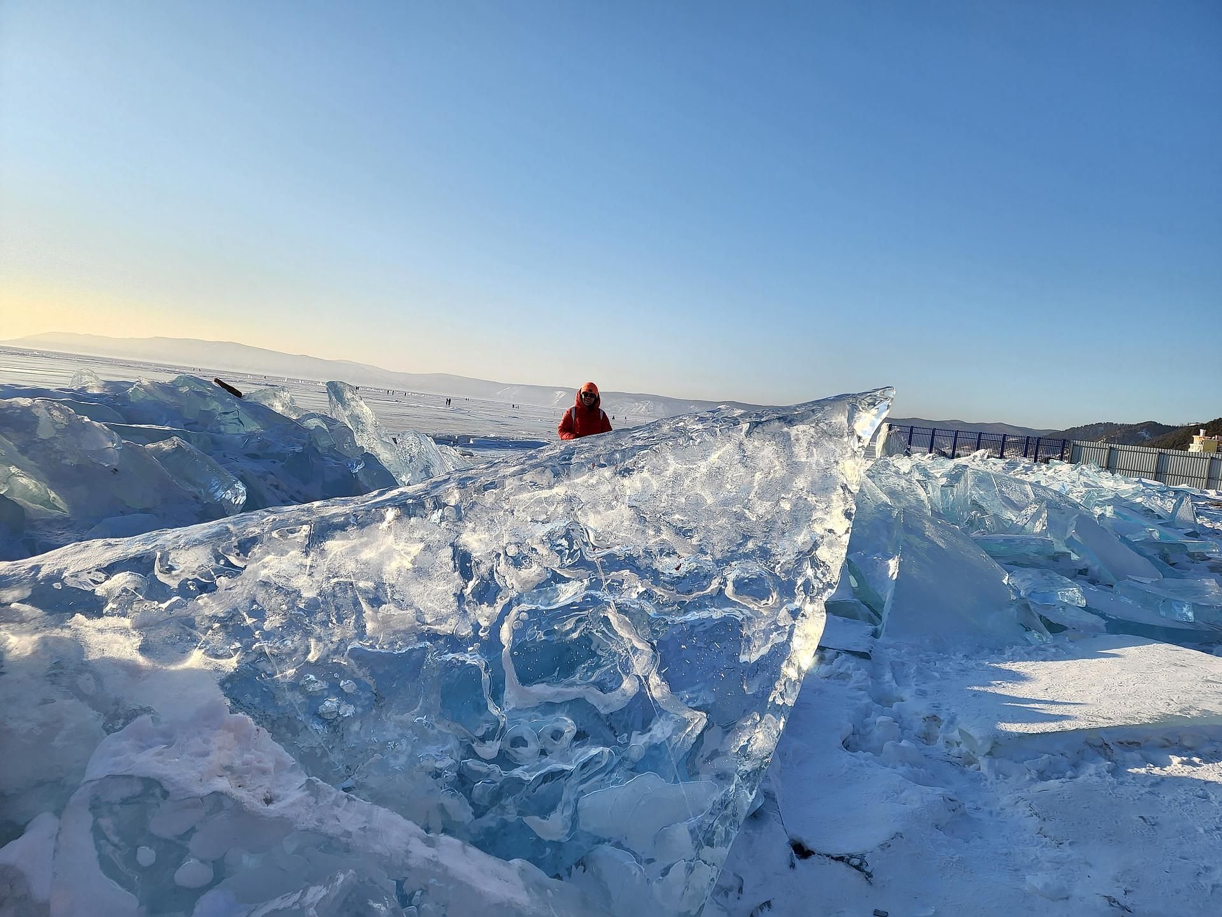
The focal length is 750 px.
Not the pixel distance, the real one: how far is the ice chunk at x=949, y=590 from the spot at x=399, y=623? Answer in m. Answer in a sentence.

The spot at x=399, y=623 lies at a distance from the ice chunk at x=949, y=590 of about 3.50 metres.

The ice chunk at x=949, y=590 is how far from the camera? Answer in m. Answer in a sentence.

The distance between the camera and the ice chunk at x=949, y=590 comes out to 4.64 metres.

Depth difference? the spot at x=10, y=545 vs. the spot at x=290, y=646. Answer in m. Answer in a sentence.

The difference in camera distance, the spot at x=10, y=545 minus the spot at x=290, y=646, is 1.22 metres.

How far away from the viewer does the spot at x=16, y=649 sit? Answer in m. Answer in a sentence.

The photo places the spot at x=16, y=649 at a depth of 2.37 metres.

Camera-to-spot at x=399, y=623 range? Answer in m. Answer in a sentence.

The camera sees the spot at x=399, y=623 at a depth of 2.58 metres.

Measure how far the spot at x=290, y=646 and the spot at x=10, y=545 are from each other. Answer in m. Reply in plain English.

Straight-line distance, the spot at x=290, y=646 to the spot at x=10, y=545: 2.27 metres.

